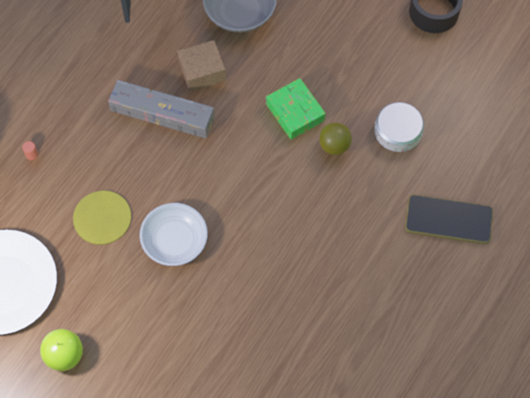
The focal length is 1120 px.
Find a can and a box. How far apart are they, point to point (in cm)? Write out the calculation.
Can: pixel (399, 127), depth ≈ 196.4 cm
Box: pixel (161, 109), depth ≈ 197.5 cm
Gap in the image plane ≈ 41.8 cm
Depth gap = 197.5 - 196.4 = 1.1 cm
Total distance = √(gap in the image plane² + depth gap²) = √(41.8² + 1.1²) = 41.8 cm
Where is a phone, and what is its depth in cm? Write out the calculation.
Location: (449, 219)
Edges: (407, 213), (491, 225)
Size in the image = √((491 - 407)² + (225 - 213)²) = 85 px
Actual size ≈ 14.5 cm
Distance = focal length · actual size / size in the image = 1120 · 14.5 / 85 = 191.1 cm
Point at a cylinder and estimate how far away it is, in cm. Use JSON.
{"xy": [30, 150], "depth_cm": 195.0}
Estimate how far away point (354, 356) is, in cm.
183.4
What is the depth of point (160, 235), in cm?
191.5
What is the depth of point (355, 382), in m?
1.82
